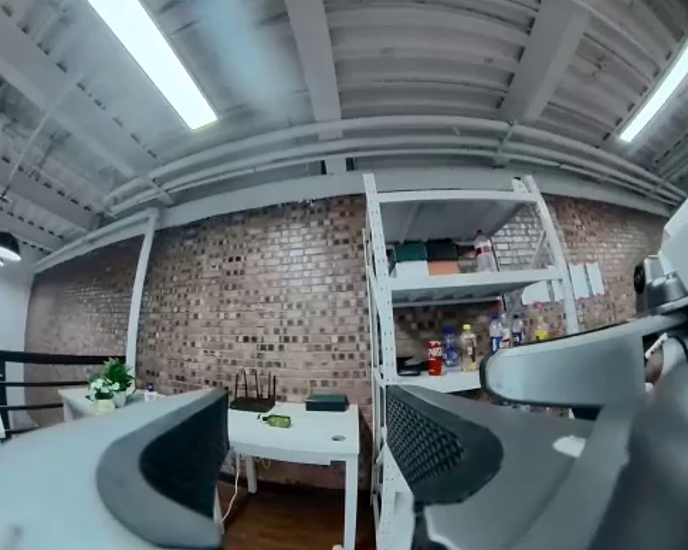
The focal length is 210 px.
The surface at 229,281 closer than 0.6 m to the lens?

no

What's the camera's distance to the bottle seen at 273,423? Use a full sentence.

From the lens, the bottle seen at 273,423 is about 0.89 m away.

